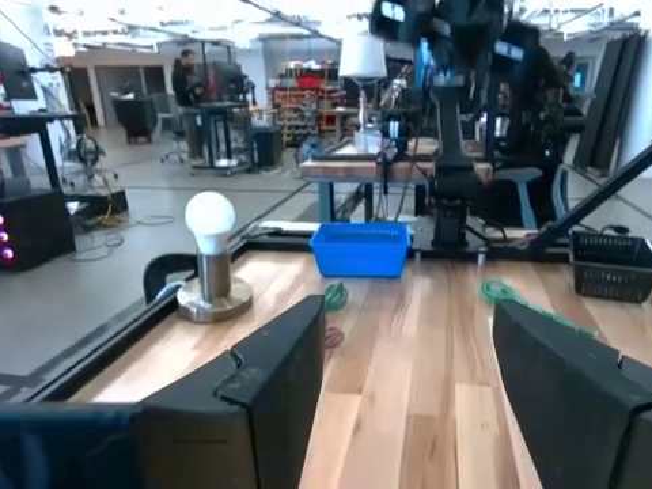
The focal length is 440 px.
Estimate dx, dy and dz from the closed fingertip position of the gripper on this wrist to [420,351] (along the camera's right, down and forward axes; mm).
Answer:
(86, 101, 381)

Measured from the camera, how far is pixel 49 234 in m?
3.475

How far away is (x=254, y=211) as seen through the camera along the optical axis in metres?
3.942

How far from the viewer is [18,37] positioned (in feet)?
13.183

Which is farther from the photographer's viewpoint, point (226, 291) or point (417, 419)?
point (226, 291)

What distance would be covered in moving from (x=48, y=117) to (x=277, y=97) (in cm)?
230.7

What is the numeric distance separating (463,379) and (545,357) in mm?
386

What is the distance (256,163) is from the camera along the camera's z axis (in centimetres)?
548.0

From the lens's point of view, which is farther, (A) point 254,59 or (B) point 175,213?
(A) point 254,59

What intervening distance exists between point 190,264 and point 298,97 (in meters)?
4.879

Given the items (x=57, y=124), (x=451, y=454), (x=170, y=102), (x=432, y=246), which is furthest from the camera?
(x=170, y=102)

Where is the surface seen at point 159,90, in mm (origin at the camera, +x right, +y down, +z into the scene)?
(-1924, -1797, 5344)

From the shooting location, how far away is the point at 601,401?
0.061 m

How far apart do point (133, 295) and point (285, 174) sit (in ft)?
9.030

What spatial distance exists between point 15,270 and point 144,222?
3.785 ft

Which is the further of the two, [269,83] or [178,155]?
[178,155]

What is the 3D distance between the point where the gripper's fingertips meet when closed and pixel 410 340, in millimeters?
419

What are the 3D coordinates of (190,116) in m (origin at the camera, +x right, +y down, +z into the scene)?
(-1.565, -1.499, 5.328)

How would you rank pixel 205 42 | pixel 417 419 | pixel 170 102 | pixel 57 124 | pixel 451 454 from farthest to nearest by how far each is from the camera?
pixel 170 102, pixel 205 42, pixel 57 124, pixel 417 419, pixel 451 454

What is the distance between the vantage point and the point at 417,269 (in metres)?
0.711

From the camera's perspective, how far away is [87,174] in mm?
4490

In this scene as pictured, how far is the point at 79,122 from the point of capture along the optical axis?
173.42 inches

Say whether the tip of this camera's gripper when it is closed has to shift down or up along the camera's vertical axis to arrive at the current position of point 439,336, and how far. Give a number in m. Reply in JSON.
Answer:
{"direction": "down", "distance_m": 0.089}

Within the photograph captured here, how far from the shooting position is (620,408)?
0.185 feet

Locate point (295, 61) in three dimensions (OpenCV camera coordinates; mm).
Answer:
(-339, -2084, 5089)

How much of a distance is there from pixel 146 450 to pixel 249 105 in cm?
548.5

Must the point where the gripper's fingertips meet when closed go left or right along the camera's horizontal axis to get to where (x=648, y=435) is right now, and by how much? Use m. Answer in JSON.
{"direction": "right", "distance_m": 0.020}
